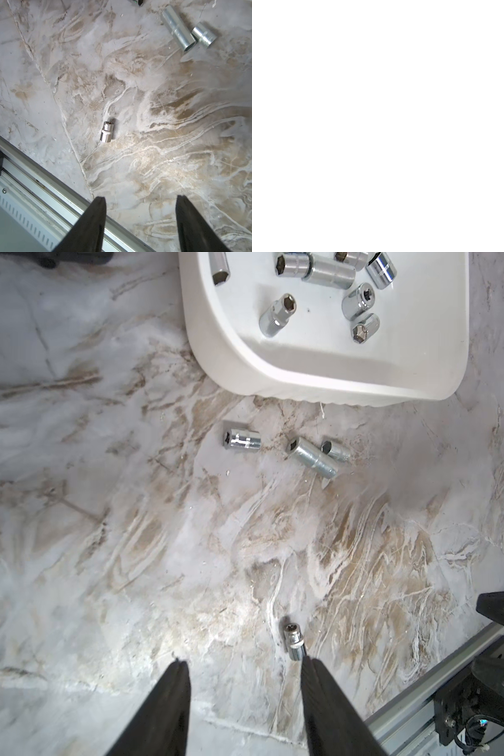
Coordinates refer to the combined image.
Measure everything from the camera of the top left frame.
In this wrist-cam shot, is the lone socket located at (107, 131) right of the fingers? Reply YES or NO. NO
